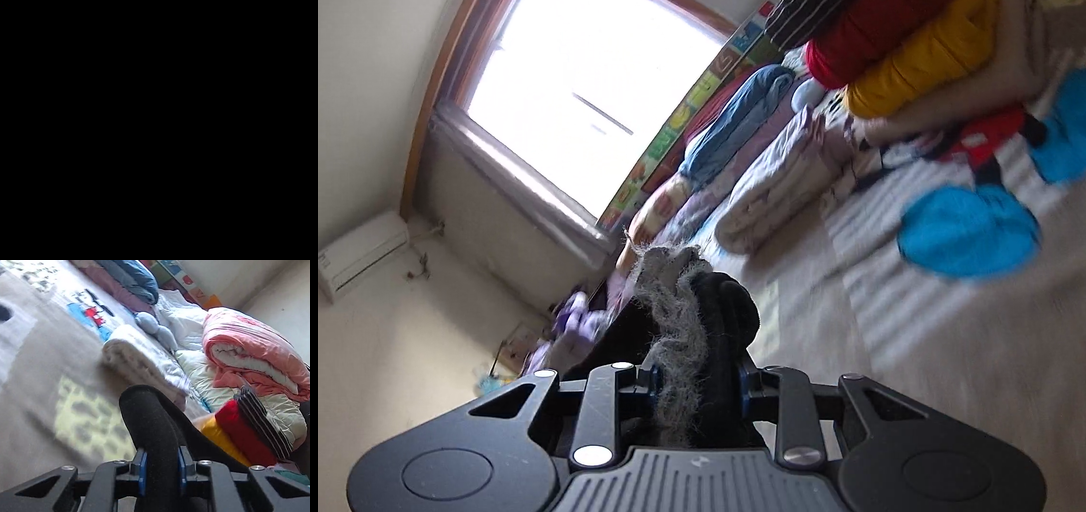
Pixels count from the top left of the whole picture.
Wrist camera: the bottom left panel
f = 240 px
**Question:** does the camera sit more than 500 mm from the grey cartoon-print blanket at (12, 357)
(yes/no)
**Answer:** no

**Question:** How far off is the bed at (34, 389) from the folded pink quilt at (254, 349)?
**Answer:** 874 mm

**Question:** What's the range from the camera to the bed at (34, 389)?
**Answer:** 281 mm

**Question:** Guess how far the folded pink quilt at (254, 349) is from the lens.
**Answer:** 926 mm

